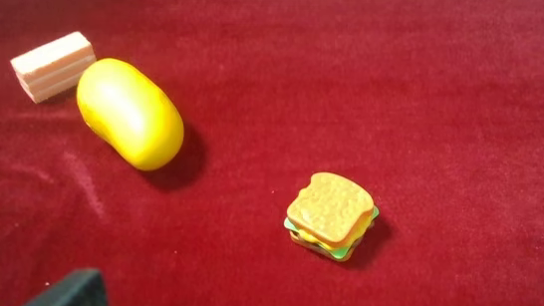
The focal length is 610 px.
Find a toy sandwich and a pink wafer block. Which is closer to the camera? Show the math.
Toy sandwich: at (332, 213), depth ≈ 42.6 cm
Pink wafer block: at (52, 66), depth ≈ 53.3 cm
Comparison: 42.6 < 53.3
Closer to the camera: toy sandwich
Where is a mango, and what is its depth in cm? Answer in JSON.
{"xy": [131, 112], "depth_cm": 46.3}
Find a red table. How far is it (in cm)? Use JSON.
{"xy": [479, 112], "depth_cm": 53.1}
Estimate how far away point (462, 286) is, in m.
0.419
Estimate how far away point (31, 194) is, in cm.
47.6
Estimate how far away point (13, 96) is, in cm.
54.9
